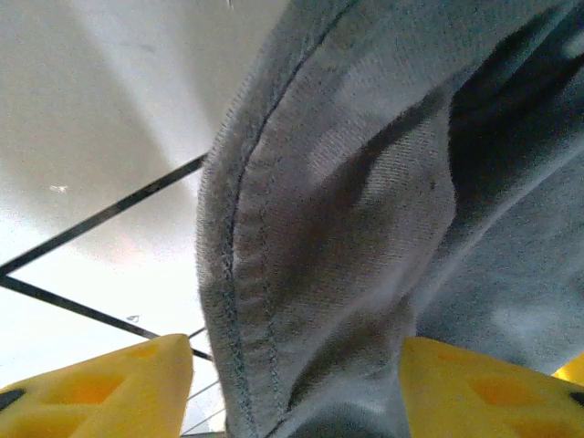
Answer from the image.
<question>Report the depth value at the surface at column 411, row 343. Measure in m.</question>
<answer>~0.087 m.</answer>
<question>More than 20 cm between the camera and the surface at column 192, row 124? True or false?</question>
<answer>False.</answer>
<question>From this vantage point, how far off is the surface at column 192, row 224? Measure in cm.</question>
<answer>~11.3 cm.</answer>
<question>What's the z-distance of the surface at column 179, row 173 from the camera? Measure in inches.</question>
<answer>~3.7 in.</answer>
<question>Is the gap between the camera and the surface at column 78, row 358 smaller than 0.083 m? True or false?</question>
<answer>False.</answer>
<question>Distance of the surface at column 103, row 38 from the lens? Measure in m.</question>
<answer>~0.062 m.</answer>
